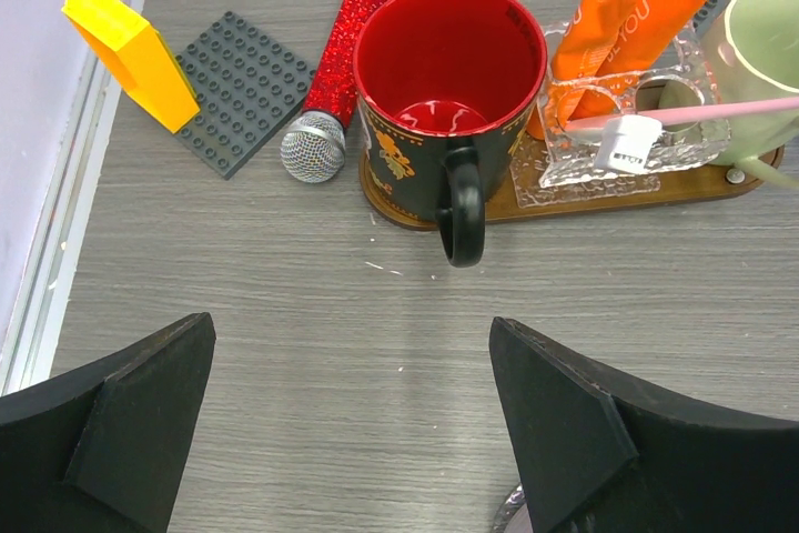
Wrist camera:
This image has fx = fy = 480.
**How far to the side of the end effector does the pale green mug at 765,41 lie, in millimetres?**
Right by 274 mm

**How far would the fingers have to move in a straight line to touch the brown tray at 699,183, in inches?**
About 13 in

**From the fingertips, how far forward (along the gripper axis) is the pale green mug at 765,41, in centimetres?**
About 23 cm

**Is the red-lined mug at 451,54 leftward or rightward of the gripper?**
Right

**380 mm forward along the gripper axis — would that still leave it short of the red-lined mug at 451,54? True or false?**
False

